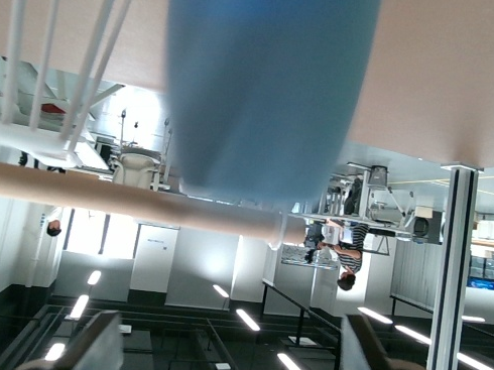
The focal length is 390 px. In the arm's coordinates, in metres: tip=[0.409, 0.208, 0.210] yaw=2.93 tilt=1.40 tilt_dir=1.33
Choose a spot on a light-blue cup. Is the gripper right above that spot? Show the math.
Light-blue cup: pixel (265, 59)
Going straight down, the gripper lands at: (253, 203)
Offset right in the image ≈ -0.004 m
Offset up in the image ≈ 0.034 m
Image right, in the arm's axes = (cos(yaw), sin(yaw)) = (cos(2.93), sin(2.93)) = (-0.978, 0.210)
Image up, in the arm's axes = (-sin(yaw), cos(yaw)) = (-0.210, -0.978)
Move = offset right * image right + offset up * image up = -0.004 * (-0.978, 0.210) + 0.034 * (-0.210, -0.978) = (-0.003, -0.034) m
New position = tip + move = (0.409, 0.208) + (-0.003, -0.034) = (0.406, 0.174) m
Distance to move = sqrt((-0.003)^2 + (-0.034)^2) = 0.034 m
Lined up (within 0.02 m)? 0.034 >= 0.02, so no
